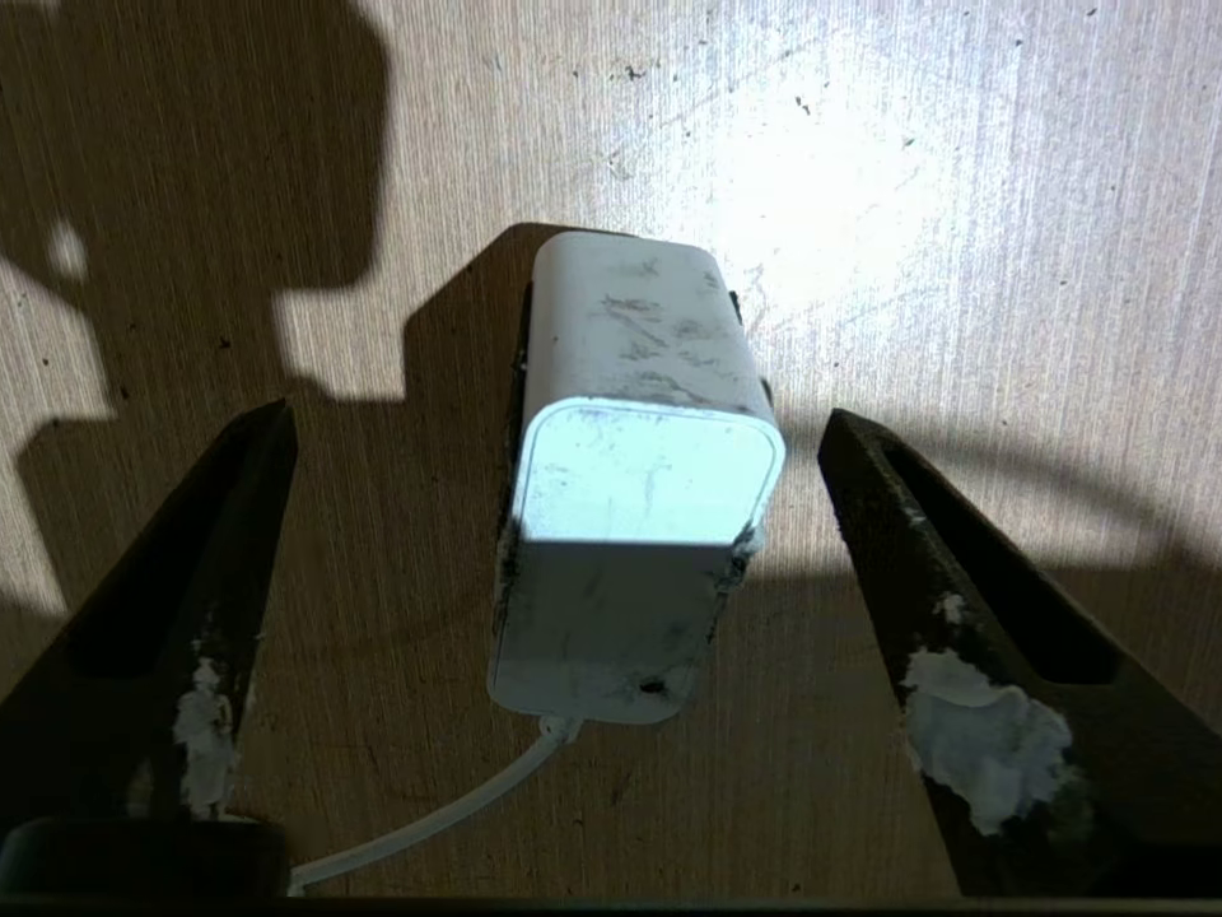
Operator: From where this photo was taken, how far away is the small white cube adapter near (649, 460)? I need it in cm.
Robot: I'd estimate 9.7 cm.
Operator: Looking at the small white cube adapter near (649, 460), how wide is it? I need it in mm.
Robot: Roughly 30 mm.
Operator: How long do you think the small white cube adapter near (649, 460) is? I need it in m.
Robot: close to 0.071 m
